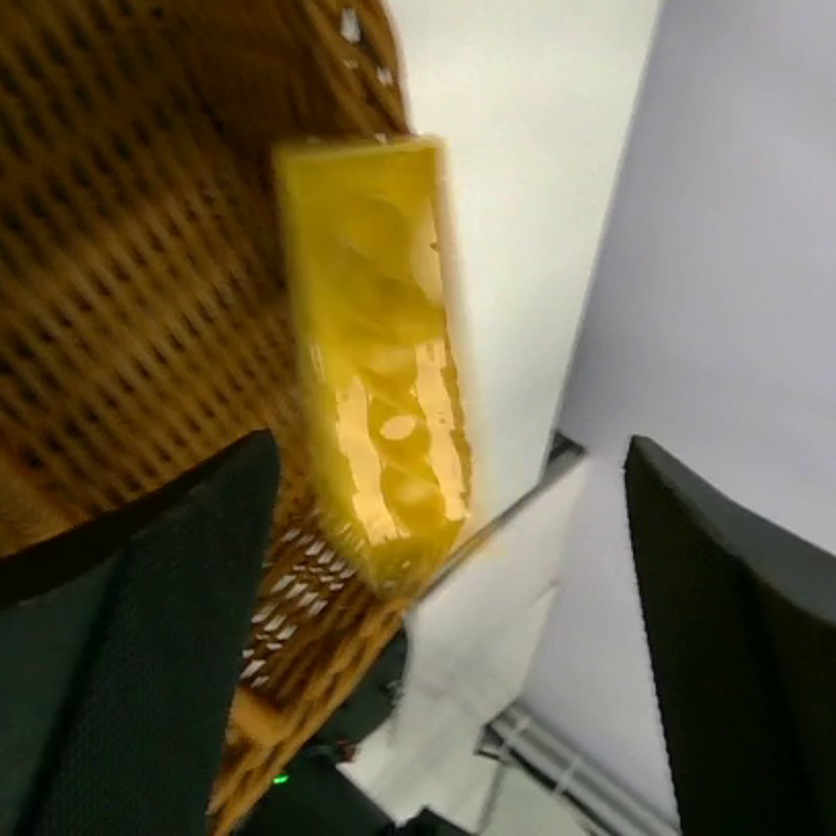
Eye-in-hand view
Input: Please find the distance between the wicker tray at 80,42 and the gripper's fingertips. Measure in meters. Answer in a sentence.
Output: Distance from the claw tips to the wicker tray at 80,42 is estimated at 0.111 m.
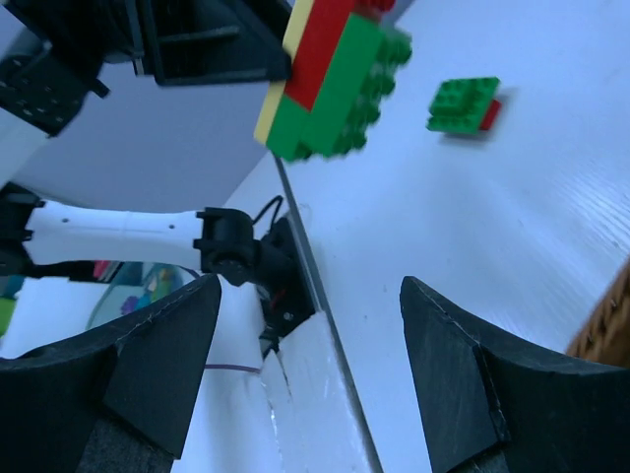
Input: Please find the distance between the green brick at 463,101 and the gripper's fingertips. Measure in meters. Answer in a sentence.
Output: Distance from the claw tips to the green brick at 463,101 is estimated at 0.336 m.
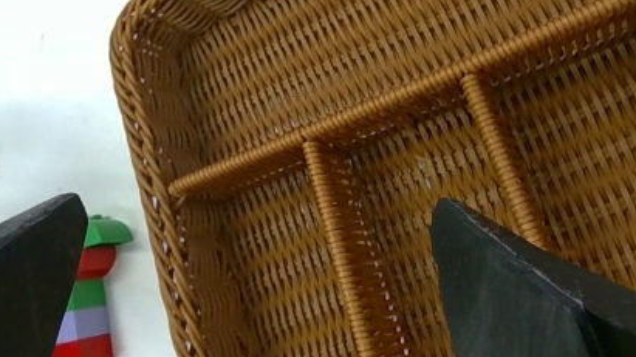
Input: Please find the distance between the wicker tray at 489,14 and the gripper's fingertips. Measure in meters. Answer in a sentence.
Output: Distance from the claw tips to the wicker tray at 489,14 is estimated at 0.226 m.
